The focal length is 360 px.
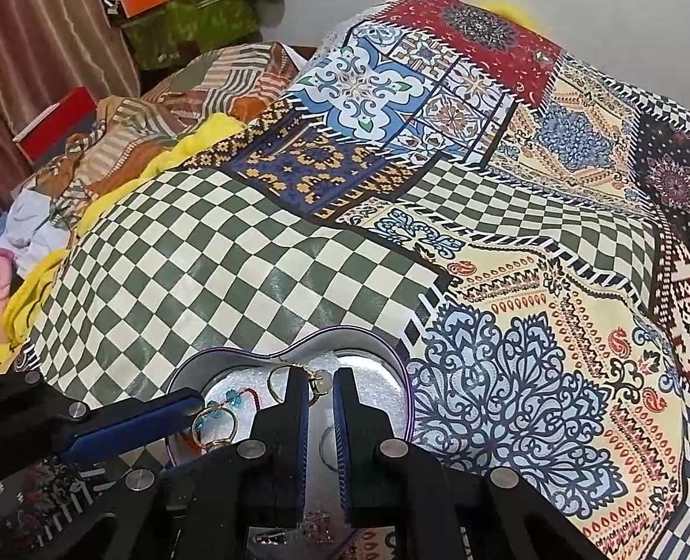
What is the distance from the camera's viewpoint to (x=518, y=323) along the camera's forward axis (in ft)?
0.527

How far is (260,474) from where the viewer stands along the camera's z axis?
7.1 cm

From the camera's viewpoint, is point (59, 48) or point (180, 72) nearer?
point (180, 72)

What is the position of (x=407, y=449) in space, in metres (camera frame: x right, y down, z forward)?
(0.015, 0.040, 0.077)

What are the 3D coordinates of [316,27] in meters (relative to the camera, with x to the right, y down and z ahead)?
(-0.095, -1.065, 1.228)

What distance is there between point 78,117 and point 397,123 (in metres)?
1.001

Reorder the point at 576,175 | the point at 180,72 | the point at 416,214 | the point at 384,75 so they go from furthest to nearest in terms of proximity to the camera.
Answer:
1. the point at 180,72
2. the point at 384,75
3. the point at 576,175
4. the point at 416,214

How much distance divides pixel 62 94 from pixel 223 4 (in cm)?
82.0

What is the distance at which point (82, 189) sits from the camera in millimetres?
541

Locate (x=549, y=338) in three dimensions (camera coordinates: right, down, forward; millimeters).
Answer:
(106, 29, 159)

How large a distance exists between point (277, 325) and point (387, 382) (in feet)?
0.212

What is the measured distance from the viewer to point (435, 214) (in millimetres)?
231

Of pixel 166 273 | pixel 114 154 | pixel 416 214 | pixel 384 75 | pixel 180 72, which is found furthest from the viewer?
pixel 180 72

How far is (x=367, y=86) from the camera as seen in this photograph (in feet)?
1.090

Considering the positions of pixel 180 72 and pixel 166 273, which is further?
pixel 180 72

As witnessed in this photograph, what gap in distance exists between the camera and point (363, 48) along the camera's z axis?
1.107ft

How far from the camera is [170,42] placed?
3.386 feet

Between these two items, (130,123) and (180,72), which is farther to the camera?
(180,72)

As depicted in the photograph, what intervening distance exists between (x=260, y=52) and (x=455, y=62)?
0.611m

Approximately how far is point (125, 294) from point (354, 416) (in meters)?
0.156

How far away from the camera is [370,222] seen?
20.6 cm

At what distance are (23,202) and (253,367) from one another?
2.558 ft

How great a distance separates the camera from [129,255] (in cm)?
18.6
